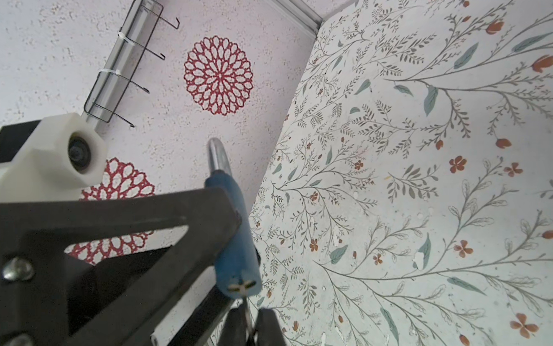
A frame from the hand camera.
Q1. From the camera, how far is the point at column 128, row 118? (in metres)
A1. approximately 0.561m

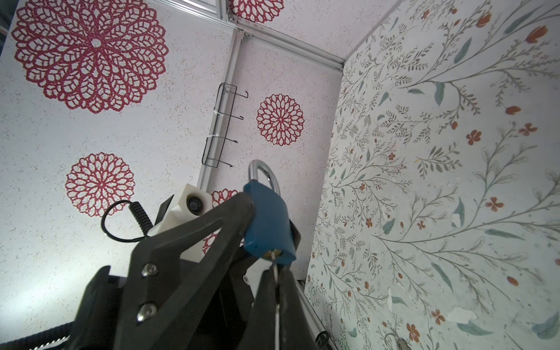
Q2. From the camera, how far is the point at column 225, row 176? (in metres)
A2. approximately 0.634m

